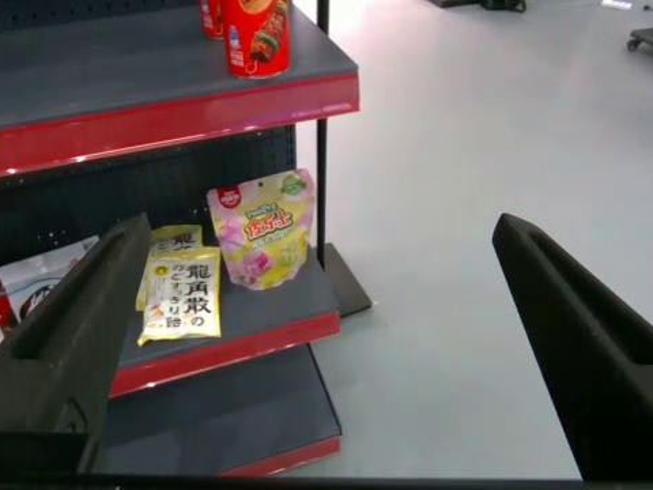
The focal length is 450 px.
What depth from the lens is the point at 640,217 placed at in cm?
197.9

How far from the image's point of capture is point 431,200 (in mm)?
1963

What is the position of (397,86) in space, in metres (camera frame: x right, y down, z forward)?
(0.402, -0.905, 2.619)

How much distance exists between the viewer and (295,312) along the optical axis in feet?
2.588

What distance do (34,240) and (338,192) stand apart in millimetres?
1324

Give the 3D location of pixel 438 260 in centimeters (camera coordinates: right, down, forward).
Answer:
(41.1, 5.9, 171.7)

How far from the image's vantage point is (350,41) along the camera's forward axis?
301.6 centimetres

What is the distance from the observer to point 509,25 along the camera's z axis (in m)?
3.287

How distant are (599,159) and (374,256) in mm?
1289

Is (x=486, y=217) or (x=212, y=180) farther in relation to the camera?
(x=486, y=217)

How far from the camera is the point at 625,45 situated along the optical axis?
3.114 metres

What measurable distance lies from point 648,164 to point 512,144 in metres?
0.603

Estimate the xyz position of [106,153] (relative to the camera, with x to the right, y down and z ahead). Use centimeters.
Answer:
(-21.1, -8.8, 41.5)

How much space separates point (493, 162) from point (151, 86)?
1.986m

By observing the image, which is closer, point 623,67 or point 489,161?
point 489,161

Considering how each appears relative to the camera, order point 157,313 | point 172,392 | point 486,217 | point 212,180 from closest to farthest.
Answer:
point 157,313, point 212,180, point 172,392, point 486,217

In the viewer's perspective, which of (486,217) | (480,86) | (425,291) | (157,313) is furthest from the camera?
(480,86)

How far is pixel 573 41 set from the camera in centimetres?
314.1

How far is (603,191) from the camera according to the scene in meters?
2.078

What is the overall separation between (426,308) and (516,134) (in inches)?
49.35

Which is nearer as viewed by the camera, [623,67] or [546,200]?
[546,200]

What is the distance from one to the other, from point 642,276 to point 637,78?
1.652 m

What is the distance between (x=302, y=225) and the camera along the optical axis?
775 millimetres
